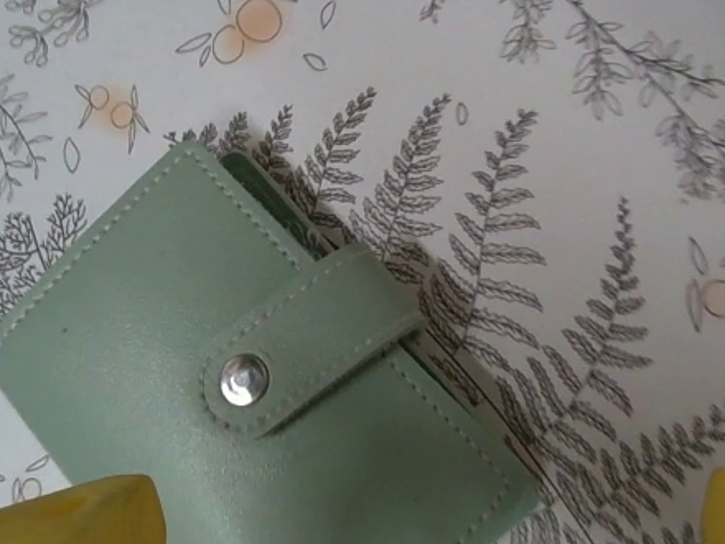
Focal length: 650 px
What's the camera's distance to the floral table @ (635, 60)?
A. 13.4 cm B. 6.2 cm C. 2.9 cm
A
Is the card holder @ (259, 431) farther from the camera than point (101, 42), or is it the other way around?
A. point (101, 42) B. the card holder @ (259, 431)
A
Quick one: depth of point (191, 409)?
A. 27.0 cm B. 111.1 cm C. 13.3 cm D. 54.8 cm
C
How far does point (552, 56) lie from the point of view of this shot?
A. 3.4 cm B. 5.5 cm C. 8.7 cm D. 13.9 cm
D
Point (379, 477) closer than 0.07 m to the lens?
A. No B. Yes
A
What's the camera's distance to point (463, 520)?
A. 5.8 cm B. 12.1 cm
B
